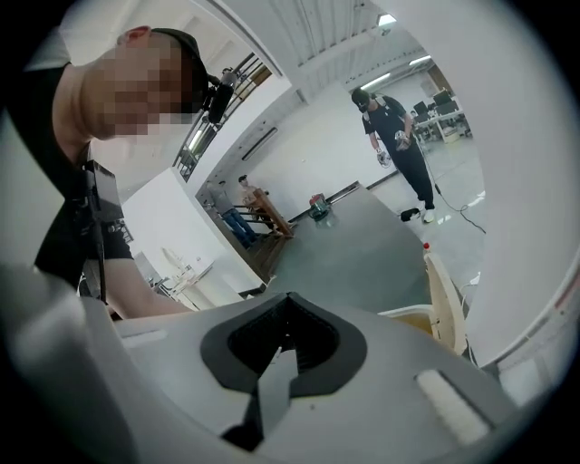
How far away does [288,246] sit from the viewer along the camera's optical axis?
2.739 meters

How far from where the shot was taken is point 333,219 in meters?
2.430

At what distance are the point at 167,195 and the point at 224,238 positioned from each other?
1030mm

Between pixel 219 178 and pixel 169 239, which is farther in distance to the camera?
pixel 219 178

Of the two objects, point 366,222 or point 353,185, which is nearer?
point 366,222

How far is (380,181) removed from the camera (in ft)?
10.185

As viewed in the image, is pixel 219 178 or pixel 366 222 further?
pixel 219 178

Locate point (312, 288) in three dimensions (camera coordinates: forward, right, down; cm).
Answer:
(128.3, 21.0, 59.3)

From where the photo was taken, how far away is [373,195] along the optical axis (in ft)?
6.970

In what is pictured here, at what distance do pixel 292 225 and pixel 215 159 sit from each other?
2598 millimetres

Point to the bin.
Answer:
(412, 318)

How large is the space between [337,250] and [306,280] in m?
0.502

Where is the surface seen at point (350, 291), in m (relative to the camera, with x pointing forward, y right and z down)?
(0.976, 0.468, 0.494)

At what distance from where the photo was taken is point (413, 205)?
67.18 inches

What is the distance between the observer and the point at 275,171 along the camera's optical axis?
369.1 centimetres

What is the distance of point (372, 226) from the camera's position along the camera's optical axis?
4.870 feet

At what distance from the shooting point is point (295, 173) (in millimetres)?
3587

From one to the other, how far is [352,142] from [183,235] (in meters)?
3.951
